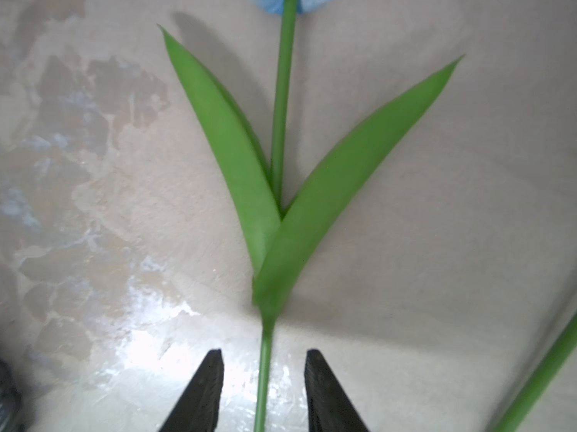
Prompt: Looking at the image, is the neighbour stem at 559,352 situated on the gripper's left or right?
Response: right

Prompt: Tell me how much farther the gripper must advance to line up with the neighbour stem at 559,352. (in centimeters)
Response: about 0.7 cm

